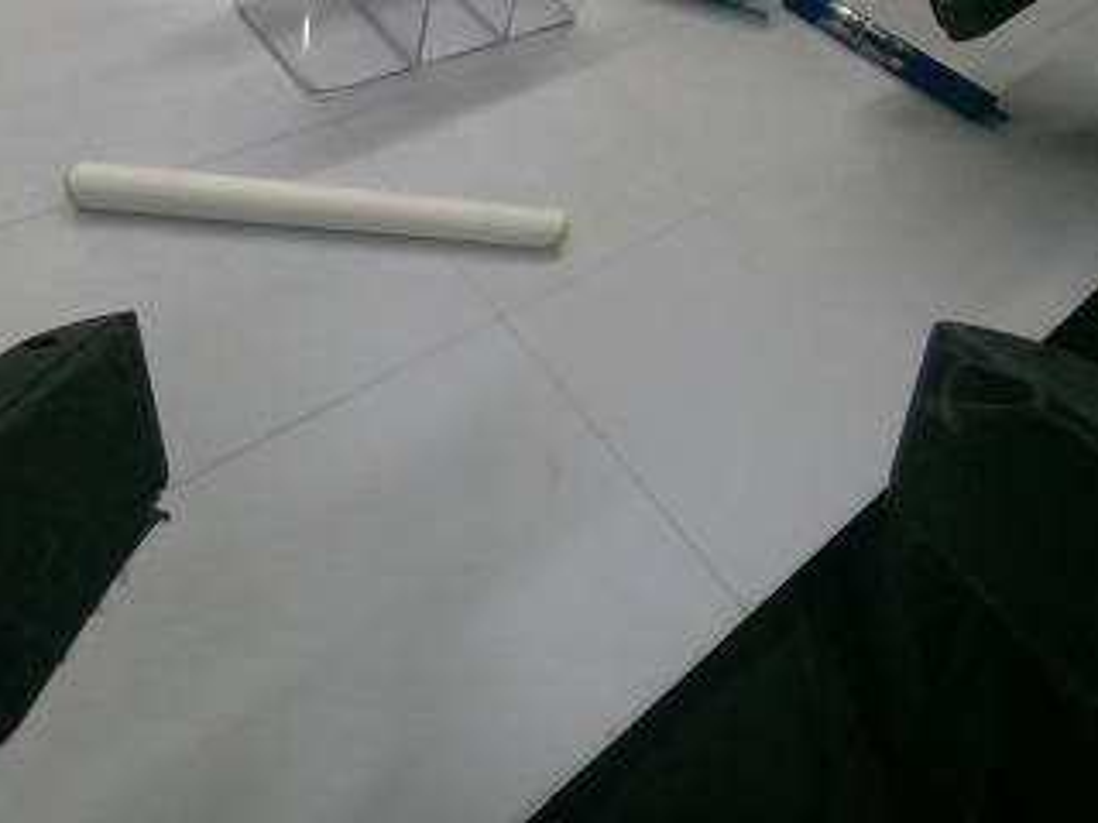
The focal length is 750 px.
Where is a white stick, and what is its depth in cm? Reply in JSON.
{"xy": [135, 190], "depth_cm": 20.7}
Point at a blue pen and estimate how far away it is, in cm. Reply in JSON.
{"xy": [873, 36], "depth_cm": 33.7}
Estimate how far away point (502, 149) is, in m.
0.260
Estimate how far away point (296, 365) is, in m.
0.201
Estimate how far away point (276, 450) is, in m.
0.188
